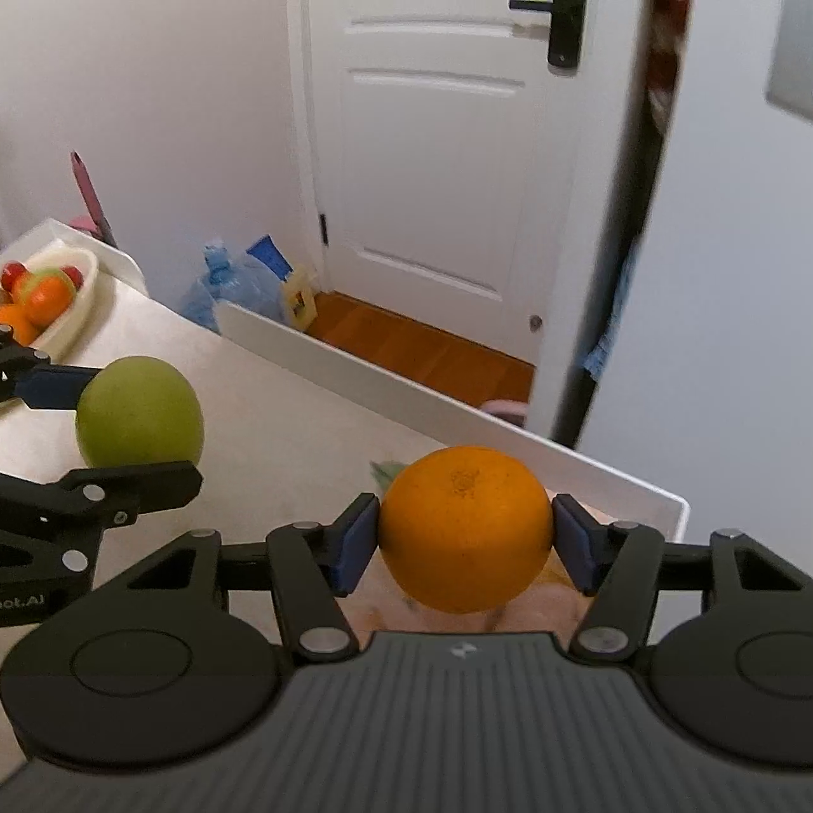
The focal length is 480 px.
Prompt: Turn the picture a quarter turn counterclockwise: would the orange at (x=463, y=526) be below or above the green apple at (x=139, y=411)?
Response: above

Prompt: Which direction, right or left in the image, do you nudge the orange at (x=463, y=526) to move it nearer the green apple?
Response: left

